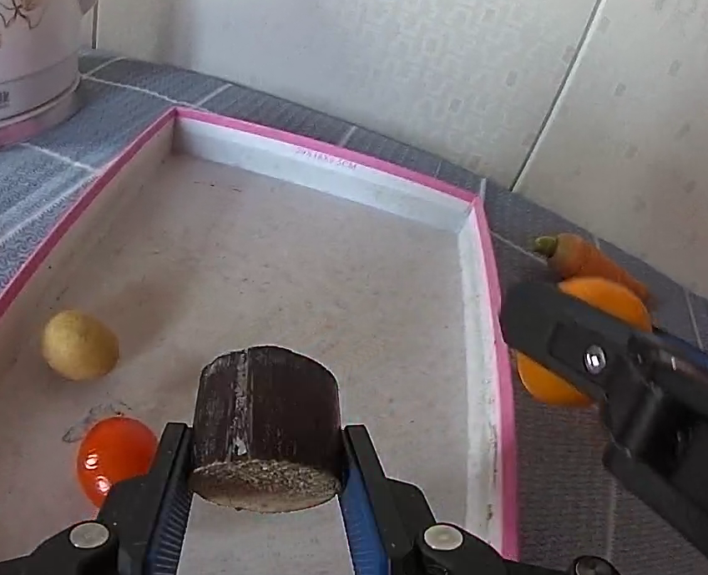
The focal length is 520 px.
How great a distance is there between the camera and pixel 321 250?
10.28 inches

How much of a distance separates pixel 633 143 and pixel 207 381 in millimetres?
366

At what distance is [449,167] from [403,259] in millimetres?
131

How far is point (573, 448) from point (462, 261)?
12.0 cm

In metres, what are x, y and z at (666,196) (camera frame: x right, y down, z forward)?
(0.257, -0.073, 0.357)

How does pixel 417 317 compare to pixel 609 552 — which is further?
pixel 417 317

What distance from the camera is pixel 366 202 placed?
11.81 inches

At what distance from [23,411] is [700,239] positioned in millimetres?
477

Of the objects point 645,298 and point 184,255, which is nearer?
point 184,255

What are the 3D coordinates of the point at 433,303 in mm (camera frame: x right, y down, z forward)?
(40, 8, 257)

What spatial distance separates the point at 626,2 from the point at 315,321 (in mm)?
307

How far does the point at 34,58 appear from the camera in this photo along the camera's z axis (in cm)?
23.8

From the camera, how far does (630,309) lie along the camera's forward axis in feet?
0.418

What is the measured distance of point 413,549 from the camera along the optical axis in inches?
2.97

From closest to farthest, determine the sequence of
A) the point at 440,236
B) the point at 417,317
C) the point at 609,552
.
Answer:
the point at 609,552, the point at 417,317, the point at 440,236

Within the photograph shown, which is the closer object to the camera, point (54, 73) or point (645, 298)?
point (54, 73)

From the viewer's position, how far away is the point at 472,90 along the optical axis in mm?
356

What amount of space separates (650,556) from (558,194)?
0.279 meters

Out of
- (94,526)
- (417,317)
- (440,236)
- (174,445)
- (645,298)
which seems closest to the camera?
(94,526)

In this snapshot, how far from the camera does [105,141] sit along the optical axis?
0.920 feet

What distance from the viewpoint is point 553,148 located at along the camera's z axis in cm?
36.6

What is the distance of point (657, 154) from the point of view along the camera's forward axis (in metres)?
0.341

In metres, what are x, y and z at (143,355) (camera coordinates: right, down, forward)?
(-0.081, 0.026, 0.185)
